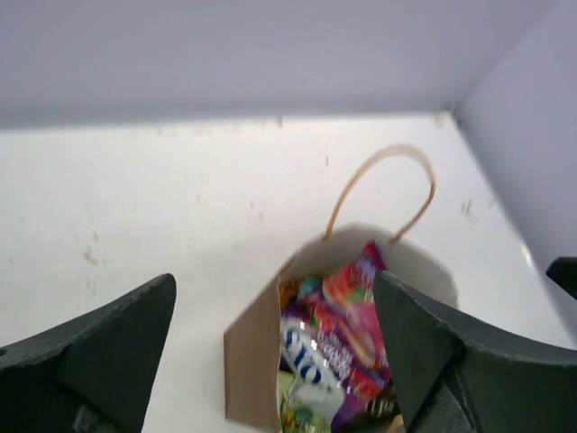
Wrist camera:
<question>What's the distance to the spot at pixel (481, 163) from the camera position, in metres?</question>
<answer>It's roughly 0.859 metres from the lens.</answer>
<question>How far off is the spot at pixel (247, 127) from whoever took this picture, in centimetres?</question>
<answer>It's about 67.0 centimetres away.</answer>
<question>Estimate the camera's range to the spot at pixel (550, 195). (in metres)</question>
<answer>Somewhere near 0.724 metres.</answer>
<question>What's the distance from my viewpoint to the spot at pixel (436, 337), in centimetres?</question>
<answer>I'd estimate 8.9 centimetres.</answer>
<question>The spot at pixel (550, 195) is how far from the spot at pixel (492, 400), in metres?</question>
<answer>Just about 0.831 metres.</answer>
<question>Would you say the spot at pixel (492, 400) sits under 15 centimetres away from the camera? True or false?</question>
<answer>true</answer>
